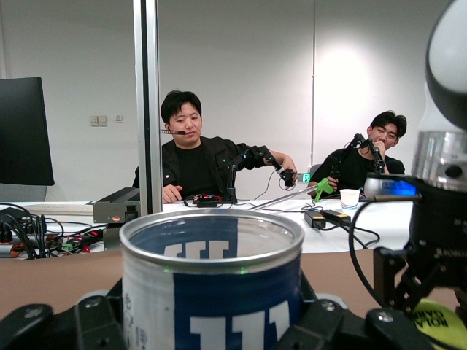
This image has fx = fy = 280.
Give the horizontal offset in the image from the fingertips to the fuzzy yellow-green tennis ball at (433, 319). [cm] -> right: 19.2cm
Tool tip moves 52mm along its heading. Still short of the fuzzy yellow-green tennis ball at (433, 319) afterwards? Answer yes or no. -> yes
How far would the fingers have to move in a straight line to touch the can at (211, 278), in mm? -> 78mm
